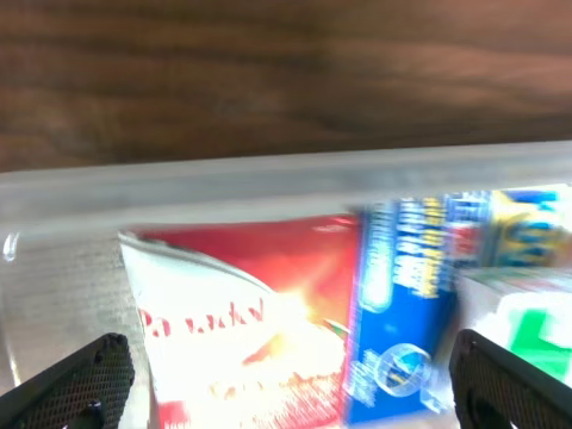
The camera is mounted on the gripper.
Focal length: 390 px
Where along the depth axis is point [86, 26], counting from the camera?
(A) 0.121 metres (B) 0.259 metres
A
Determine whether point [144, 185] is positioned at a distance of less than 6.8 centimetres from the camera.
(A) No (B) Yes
A
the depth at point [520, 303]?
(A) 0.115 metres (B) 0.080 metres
A
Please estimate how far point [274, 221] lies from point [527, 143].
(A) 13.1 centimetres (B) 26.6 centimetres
A
